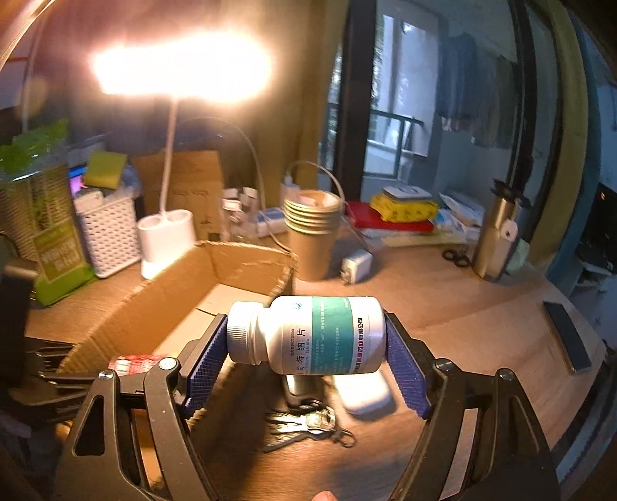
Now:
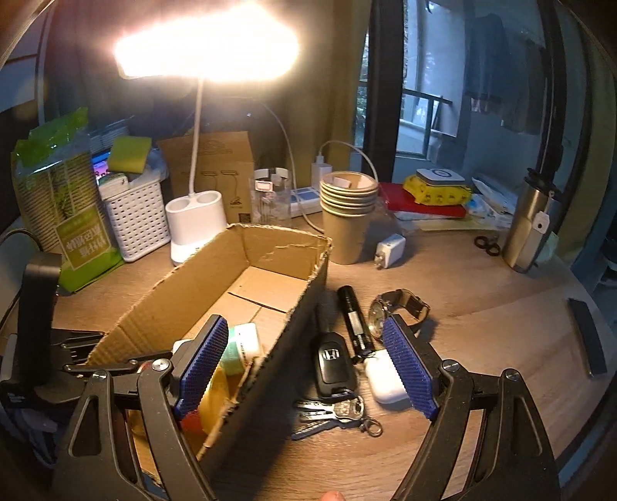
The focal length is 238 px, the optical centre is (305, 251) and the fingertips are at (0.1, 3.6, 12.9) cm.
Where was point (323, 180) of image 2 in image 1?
[288, 198]
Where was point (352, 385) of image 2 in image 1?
[320, 397]
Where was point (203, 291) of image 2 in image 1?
[172, 306]
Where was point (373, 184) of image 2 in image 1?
[338, 202]
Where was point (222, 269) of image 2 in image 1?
[191, 285]
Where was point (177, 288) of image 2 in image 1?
[148, 302]
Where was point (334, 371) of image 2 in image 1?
[302, 383]
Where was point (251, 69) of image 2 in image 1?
[221, 90]
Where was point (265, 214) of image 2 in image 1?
[233, 233]
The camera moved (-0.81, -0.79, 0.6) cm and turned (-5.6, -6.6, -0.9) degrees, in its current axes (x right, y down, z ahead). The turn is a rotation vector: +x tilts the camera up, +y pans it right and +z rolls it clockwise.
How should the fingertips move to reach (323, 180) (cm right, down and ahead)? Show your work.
Match in image 1: (288, 198)
Lens distortion: small
With the camera's turn undone = (288, 198) rotated by (5.6, 6.6, 0.9) degrees = (316, 173)
Parallax in x = 316 - 323 = -7 px, too small to triangulate
Depth by eye ≈ 28.5 cm
Right of the camera ≈ 2.3 cm
Down from the camera ≈ -8.9 cm
Offset = (right, down, depth) - fingertips = (2.3, -8.9, 28.5) - (0.1, 3.6, 12.9) = (2.2, -12.5, 15.6) cm
If I closed now, would that point be between the fingertips? no
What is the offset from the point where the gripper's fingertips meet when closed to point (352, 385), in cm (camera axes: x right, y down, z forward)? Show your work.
Match in image 1: (320, 397)
Lens distortion: large, but it has little effect on this depth
With the camera's turn undone = (320, 397) rotated by (5.6, 6.6, 0.9) degrees = (344, 369)
Parallax in y = 369 - 385 = -16 px
Pixels from centre = 369 - 251 = 118 px
Depth = (focal length · move down - pixels from centre · move ahead) / parallax = (238 · (-0.79) - 118 · 0.6) / (-16) = (-188.02 - 70.8) / (-16) = -258.82 / (-16) = 16.2 cm
Right of the camera ≈ 3.7 cm
Down from the camera ≈ 10.5 cm
Offset = (right, down, depth) - fingertips = (3.7, 10.5, 16.2) - (0.1, 3.6, 12.9) = (3.6, 6.9, 3.3) cm
If I closed now, would that point be between the fingertips? no
